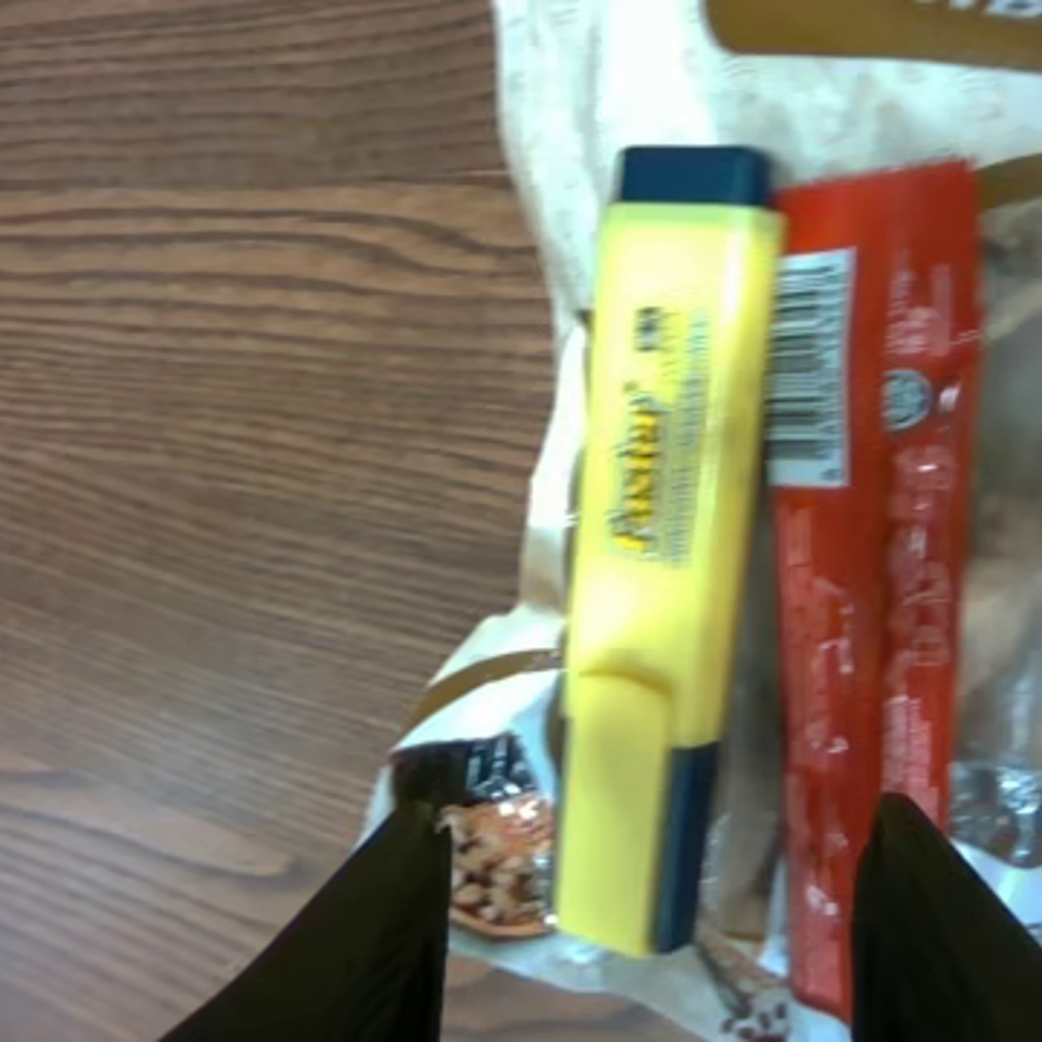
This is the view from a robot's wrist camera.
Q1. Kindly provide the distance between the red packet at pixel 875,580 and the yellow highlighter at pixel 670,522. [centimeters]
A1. 3.0

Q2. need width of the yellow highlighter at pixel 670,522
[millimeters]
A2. 25

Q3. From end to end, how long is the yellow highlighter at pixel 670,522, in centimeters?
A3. 11.9

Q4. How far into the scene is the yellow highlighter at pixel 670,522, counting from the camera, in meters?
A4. 0.134

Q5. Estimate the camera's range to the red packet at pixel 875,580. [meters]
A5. 0.131

